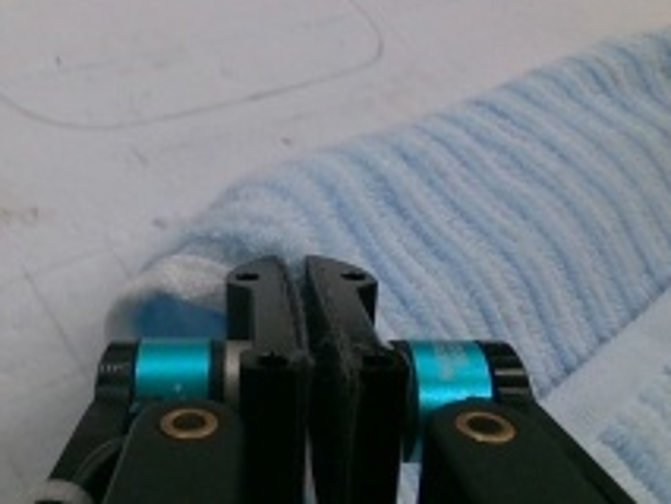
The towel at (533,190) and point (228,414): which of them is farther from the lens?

The towel at (533,190).

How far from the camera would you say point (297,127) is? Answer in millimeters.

Approximately 201 millimeters.

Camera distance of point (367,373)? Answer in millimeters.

Approximately 79 millimeters.

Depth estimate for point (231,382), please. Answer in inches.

Approximately 3.2 inches.

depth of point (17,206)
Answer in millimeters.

Approximately 142 millimeters.

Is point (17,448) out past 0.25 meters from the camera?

No.

